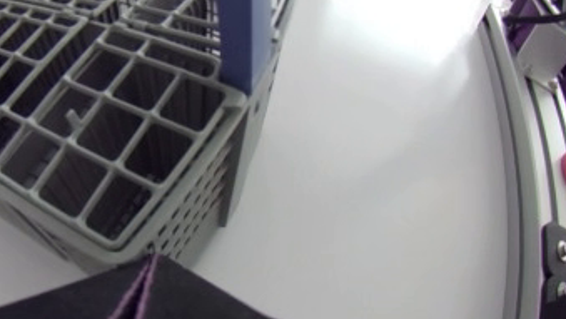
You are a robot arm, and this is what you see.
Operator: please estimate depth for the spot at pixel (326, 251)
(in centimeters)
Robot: It's 23 centimeters away.
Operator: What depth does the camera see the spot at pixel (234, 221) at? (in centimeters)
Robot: 22 centimeters or so.
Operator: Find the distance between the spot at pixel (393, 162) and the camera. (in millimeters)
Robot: 270 millimeters, roughly.
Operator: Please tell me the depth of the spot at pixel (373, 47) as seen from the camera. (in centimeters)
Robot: 34 centimeters.
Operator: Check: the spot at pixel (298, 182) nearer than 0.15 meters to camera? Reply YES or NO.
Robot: NO
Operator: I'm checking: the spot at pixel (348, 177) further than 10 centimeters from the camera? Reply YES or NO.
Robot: YES
